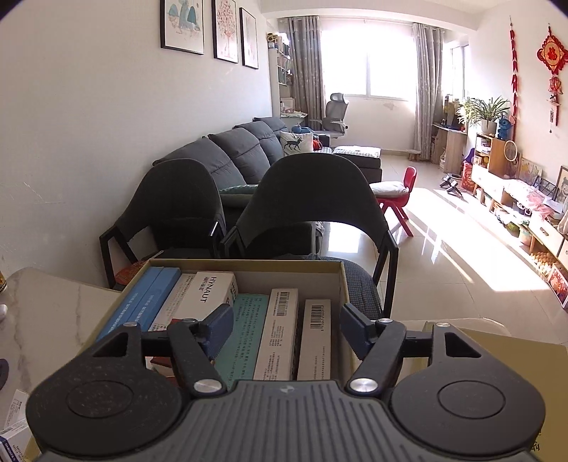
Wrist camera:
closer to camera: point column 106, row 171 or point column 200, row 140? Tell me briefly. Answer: Point column 106, row 171, it seems.
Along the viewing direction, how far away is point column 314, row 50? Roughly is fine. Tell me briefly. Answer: Roughly 3.4 m.
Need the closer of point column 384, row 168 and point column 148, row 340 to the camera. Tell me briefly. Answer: Point column 148, row 340 is closer to the camera.
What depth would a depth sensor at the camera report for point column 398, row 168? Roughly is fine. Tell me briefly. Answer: 3.6 m from the camera.
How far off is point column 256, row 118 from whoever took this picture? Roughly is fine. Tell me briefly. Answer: It's 2.7 m away.
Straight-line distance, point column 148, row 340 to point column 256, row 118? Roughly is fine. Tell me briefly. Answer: Best guess: 3.0 m.
